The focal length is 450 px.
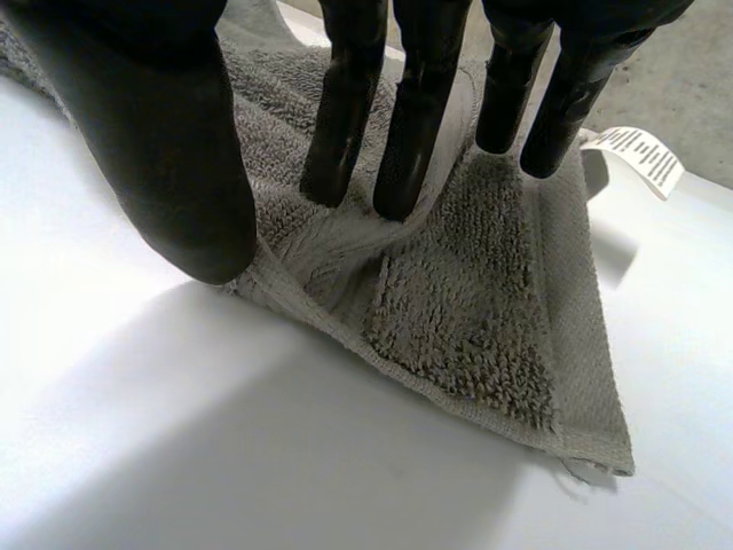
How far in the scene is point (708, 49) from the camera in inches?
19.02

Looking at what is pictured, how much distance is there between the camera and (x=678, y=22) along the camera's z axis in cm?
48.9

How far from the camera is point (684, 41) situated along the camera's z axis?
19.38 inches

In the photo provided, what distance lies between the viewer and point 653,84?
51.9cm

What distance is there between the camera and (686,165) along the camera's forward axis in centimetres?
52.5
